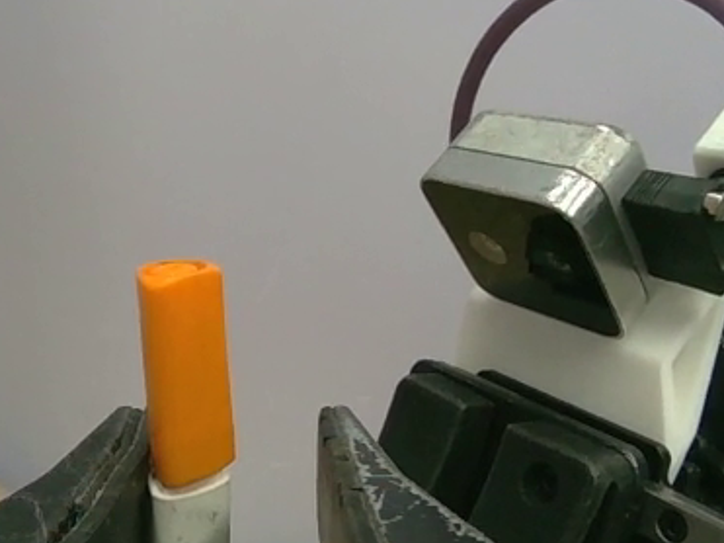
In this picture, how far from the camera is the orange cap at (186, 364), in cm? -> roughly 11.8 cm
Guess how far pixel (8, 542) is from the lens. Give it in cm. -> roughly 8.2 cm
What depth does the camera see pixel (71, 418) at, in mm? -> roughly 744 mm
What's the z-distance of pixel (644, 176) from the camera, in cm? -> roughly 16.5 cm
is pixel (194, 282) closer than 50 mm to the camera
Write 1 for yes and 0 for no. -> 0
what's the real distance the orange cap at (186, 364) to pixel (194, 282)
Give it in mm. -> roughly 12 mm
